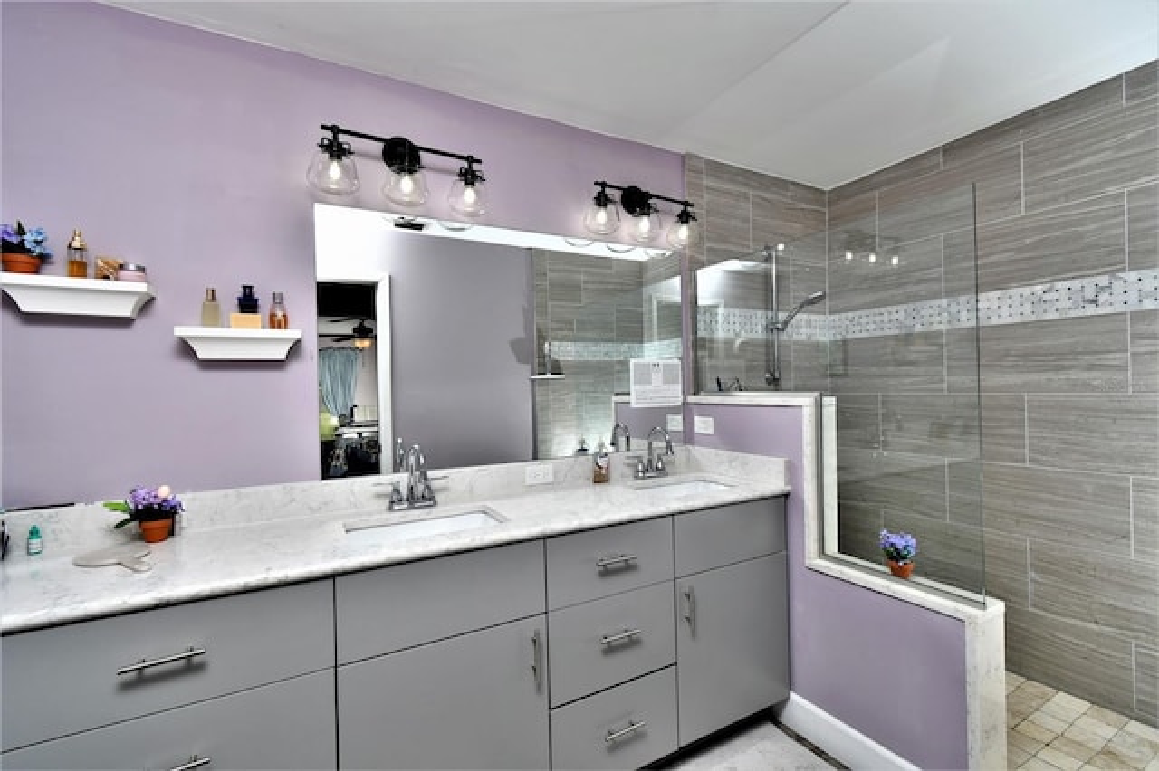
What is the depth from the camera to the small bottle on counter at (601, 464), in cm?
225.2
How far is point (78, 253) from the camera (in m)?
1.446
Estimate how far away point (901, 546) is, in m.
1.738
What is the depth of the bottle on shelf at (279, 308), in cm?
167.9
